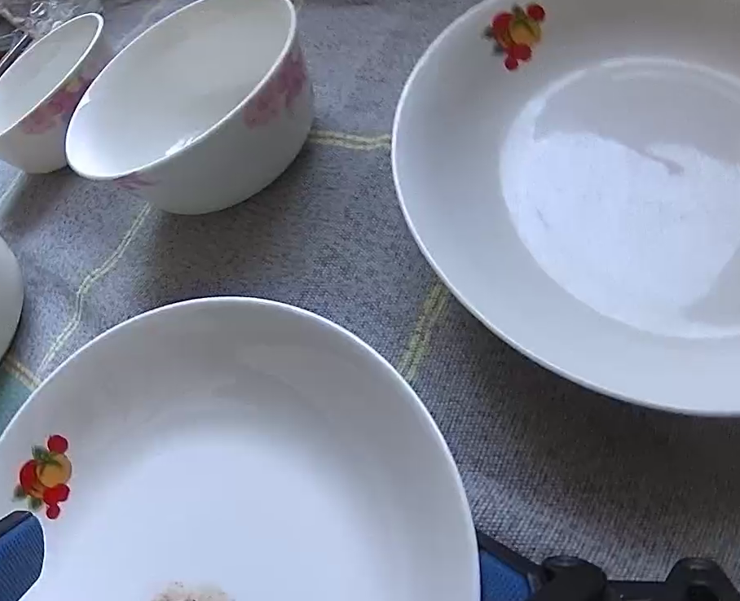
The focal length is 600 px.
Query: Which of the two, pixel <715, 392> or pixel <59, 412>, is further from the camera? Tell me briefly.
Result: Probably pixel <59, 412>.
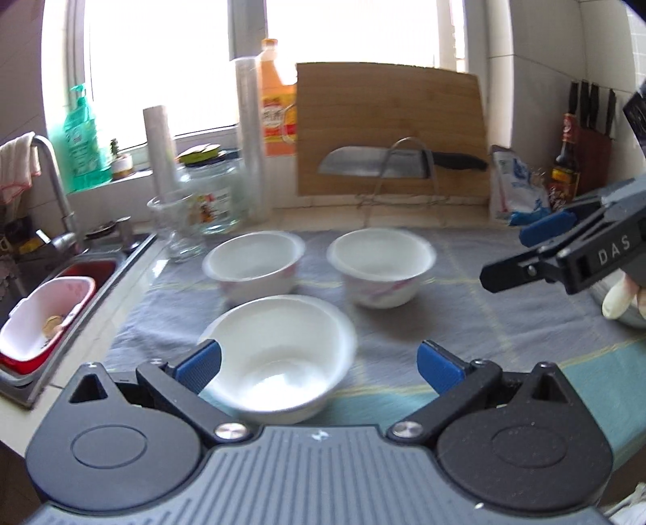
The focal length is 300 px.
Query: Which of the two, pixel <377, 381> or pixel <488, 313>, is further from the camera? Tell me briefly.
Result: Probably pixel <488, 313>.
